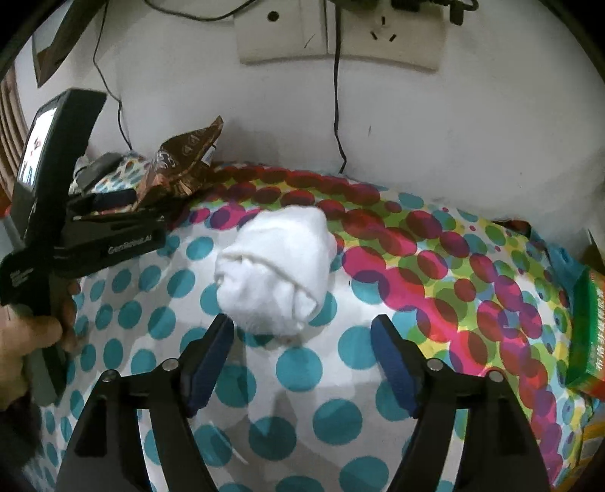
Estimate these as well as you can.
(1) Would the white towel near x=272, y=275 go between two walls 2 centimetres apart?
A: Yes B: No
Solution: B
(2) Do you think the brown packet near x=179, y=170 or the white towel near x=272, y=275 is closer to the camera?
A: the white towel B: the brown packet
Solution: A
